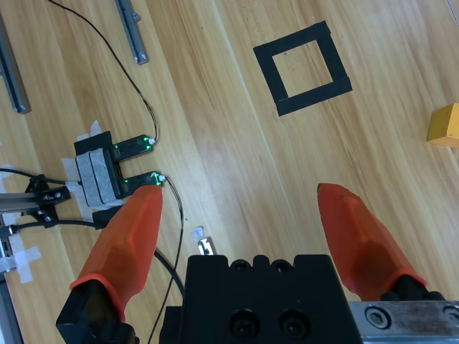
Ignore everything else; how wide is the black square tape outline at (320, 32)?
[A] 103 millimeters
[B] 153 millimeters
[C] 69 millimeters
[A] 103 millimeters
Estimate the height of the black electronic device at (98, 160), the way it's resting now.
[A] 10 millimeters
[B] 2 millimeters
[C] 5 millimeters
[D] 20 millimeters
[D] 20 millimeters
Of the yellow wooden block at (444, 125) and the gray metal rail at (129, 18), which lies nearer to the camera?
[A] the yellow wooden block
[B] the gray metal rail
[A] the yellow wooden block
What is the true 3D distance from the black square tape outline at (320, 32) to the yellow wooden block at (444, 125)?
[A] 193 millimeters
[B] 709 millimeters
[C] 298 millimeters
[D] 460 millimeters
[A] 193 millimeters
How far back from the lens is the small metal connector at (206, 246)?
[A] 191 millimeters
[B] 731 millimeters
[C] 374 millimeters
[C] 374 millimeters
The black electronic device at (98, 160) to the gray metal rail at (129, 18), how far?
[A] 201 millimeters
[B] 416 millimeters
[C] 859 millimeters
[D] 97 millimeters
[A] 201 millimeters
